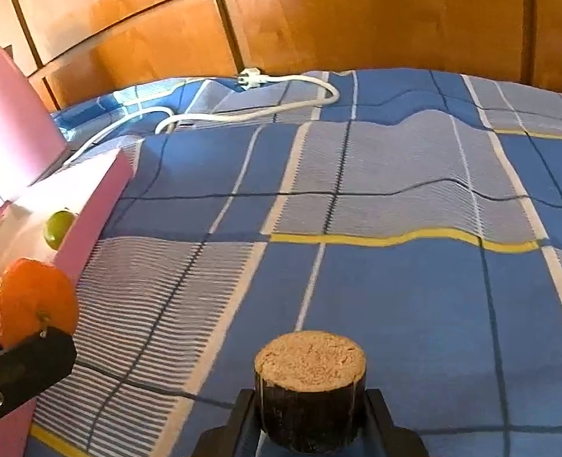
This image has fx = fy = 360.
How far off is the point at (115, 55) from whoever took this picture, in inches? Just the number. 19.2
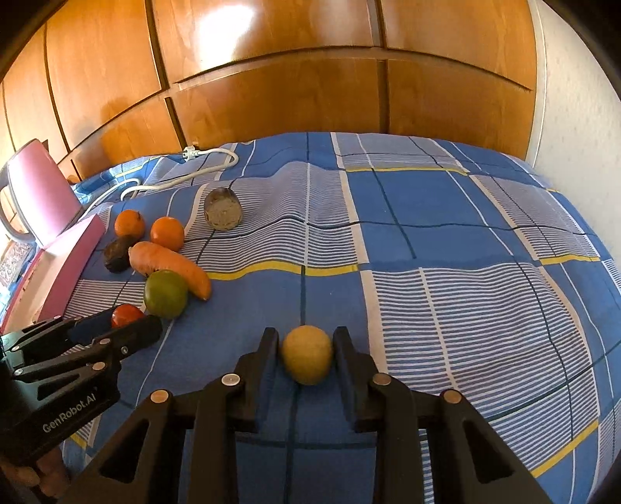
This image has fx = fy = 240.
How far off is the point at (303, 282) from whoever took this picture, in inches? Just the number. 5.9
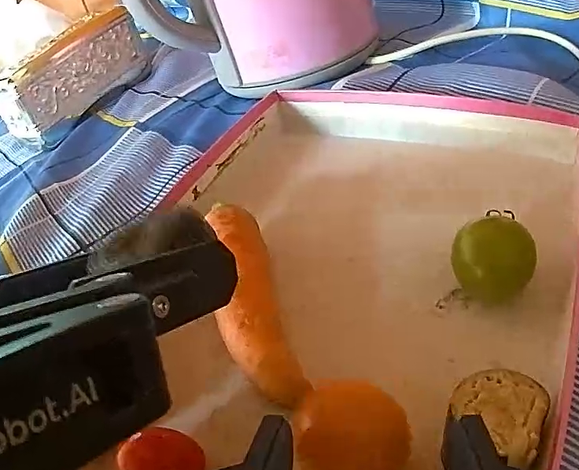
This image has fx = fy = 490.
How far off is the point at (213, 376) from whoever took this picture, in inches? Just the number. 7.2
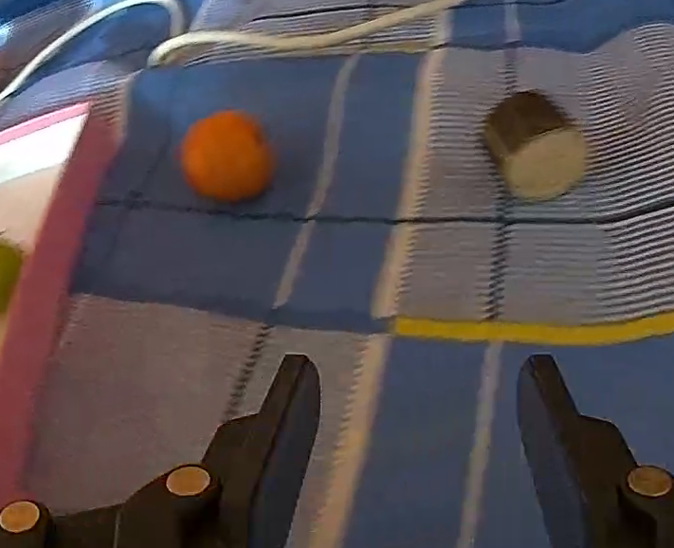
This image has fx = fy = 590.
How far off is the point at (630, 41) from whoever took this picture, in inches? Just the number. 8.9
